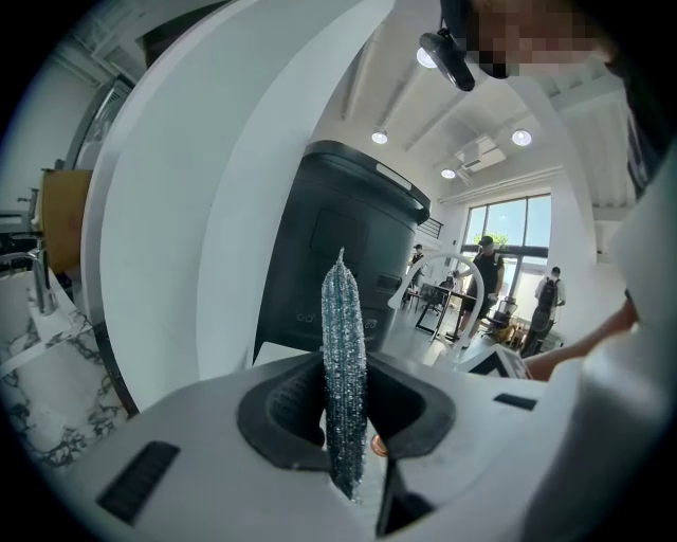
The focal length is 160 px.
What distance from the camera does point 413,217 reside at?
54.9cm

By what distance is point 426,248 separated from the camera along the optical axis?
226.58 inches

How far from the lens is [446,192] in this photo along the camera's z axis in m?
5.061

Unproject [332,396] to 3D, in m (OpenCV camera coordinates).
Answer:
(-0.005, 0.068, 0.072)

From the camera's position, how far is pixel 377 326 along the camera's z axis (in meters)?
0.555

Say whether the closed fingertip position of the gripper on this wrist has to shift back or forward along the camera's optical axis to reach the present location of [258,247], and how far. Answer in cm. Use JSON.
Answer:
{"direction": "forward", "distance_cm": 14.1}

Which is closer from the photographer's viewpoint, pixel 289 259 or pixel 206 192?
pixel 206 192

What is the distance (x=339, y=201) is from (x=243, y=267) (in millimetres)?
313

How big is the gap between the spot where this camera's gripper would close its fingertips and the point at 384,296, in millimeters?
461

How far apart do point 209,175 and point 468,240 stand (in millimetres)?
6800

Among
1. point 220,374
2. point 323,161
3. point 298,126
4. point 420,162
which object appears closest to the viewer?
point 220,374

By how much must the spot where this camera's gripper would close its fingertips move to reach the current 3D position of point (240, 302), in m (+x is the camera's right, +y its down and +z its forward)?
(-0.173, -0.001, 0.121)

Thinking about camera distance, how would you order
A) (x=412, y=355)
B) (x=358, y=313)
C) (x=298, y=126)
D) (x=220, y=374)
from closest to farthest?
(x=358, y=313) < (x=220, y=374) < (x=298, y=126) < (x=412, y=355)

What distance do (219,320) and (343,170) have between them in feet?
1.452

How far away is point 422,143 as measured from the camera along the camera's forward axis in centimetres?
394.6

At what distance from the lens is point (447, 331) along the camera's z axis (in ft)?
7.997

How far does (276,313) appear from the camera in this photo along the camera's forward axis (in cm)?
42.5

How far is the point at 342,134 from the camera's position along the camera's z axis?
432.3 centimetres

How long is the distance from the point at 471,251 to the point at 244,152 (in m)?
6.527

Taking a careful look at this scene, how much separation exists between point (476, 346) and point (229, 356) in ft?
11.596

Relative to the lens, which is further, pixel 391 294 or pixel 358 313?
pixel 391 294

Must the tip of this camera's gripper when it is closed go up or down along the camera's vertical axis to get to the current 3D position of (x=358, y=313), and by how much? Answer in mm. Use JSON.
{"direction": "up", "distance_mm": 28}

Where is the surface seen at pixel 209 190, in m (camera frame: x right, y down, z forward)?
(-0.109, -0.066, 0.100)

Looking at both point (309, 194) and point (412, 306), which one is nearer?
point (309, 194)

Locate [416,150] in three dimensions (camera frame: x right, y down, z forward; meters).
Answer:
(2.501, -4.018, 4.294)

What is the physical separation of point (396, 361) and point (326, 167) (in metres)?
0.465

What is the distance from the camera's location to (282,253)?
412 millimetres
